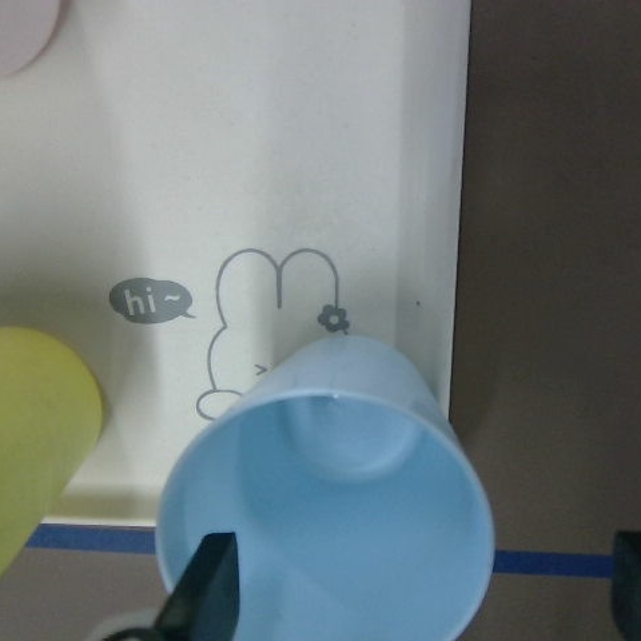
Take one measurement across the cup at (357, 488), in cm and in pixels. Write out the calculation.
Real size ≈ 7.1 cm
Edge pixels: (164, 488), (481, 488)
Size in the image = 481 - 164 = 317 px
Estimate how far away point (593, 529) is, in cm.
23.5
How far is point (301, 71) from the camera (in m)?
0.195
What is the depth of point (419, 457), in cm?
21.3
